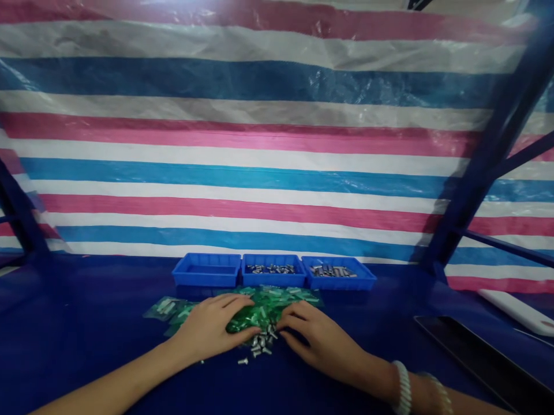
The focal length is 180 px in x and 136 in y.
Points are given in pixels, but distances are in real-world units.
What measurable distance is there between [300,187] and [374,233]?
285 millimetres

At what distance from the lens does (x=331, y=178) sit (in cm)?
51.2

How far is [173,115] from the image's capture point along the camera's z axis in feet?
1.276

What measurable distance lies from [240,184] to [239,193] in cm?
3.6

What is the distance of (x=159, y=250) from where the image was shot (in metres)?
0.544

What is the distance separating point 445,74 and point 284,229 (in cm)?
54.9

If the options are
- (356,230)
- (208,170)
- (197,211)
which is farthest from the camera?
(356,230)

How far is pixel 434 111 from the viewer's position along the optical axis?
44.2 centimetres

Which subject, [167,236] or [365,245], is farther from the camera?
[365,245]

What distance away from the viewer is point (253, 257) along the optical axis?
1.618ft

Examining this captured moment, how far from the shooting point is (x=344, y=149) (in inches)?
18.16

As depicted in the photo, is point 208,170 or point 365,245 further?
point 365,245

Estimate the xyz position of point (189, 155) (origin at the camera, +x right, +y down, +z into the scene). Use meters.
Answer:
(-0.226, -0.179, 0.448)

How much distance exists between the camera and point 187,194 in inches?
19.34

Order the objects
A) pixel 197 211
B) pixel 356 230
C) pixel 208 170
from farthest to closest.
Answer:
1. pixel 356 230
2. pixel 197 211
3. pixel 208 170

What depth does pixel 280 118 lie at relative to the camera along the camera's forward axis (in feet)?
1.345

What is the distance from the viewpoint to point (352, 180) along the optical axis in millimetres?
522

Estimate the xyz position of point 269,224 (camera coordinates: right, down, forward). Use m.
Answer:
(-0.025, 0.067, 0.564)

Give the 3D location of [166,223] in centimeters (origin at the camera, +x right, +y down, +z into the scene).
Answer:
(-33.7, 6.5, 52.4)

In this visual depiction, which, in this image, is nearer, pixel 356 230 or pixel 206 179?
pixel 206 179

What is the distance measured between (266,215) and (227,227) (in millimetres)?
128

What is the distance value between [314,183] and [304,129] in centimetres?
17.7

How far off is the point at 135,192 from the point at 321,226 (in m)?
0.546
